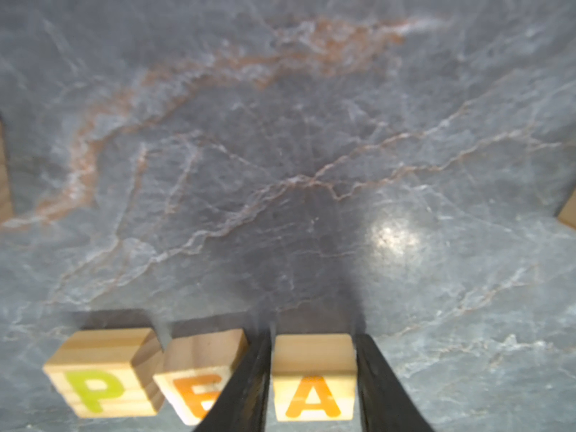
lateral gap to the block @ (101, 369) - left 7.0 cm
